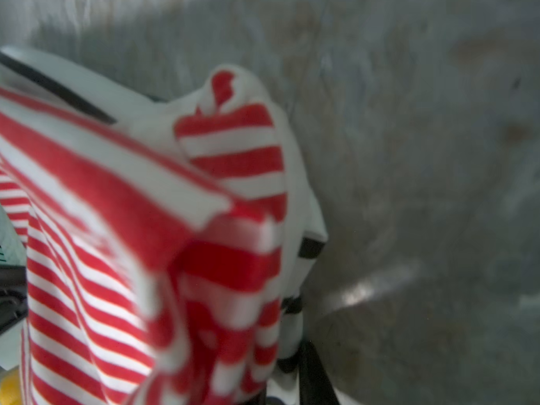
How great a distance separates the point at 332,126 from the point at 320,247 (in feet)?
0.108

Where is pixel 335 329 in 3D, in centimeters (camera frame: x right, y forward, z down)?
(2.2, 8.5, 3.9)

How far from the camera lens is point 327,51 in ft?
0.220

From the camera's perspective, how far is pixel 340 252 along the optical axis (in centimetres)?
7.8

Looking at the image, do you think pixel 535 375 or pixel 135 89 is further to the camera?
pixel 135 89

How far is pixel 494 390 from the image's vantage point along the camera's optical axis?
61 mm

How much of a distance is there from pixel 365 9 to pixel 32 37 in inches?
8.07

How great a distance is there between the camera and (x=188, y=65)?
9.6 cm

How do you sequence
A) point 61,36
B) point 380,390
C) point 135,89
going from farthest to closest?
point 61,36, point 135,89, point 380,390

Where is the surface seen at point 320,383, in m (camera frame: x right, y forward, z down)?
(0.014, 0.069, 0.045)

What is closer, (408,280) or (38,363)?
(408,280)

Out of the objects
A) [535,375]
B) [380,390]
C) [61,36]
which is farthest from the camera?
[61,36]

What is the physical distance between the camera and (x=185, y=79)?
0.099 meters

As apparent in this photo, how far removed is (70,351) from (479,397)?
0.150 metres

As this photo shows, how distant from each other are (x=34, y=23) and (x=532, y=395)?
0.264m

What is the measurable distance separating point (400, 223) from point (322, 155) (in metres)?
0.027

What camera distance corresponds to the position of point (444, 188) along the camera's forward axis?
58mm

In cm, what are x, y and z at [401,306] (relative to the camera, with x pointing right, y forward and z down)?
(3.6, 7.0, 2.7)

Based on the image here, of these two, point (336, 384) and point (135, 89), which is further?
point (135, 89)

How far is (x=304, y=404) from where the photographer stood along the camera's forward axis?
63 mm

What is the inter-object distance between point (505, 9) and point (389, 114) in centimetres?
2.5

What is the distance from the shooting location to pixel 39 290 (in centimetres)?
12.7

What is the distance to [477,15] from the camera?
0.161ft
